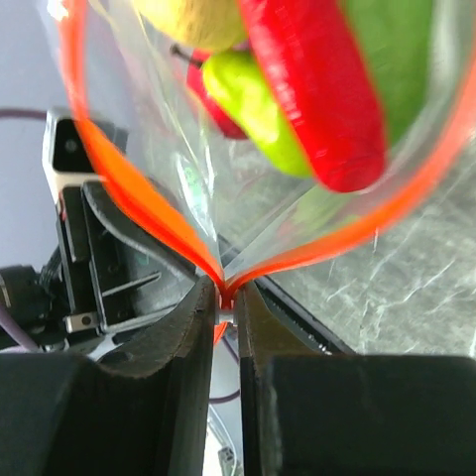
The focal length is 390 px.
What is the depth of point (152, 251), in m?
0.224
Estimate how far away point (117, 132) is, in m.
0.298
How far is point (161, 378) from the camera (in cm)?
6.8
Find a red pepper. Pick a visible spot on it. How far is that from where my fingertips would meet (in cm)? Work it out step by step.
Where the fingertips would meet: pixel (226, 284), depth ≈ 14.9 cm
Red pepper: pixel (304, 47), depth ≈ 10.3 cm
Ahead = object depth - fingertip depth = 10.3 - 14.9 = -4.6 cm
Right of the fingertips ≈ 2.2 cm
Down from the fingertips ≈ -6.9 cm
Straight-line distance = √(ahead² + right² + down²) = √((-4.6)² + 2.2² + (-6.9)²) = 8.6 cm
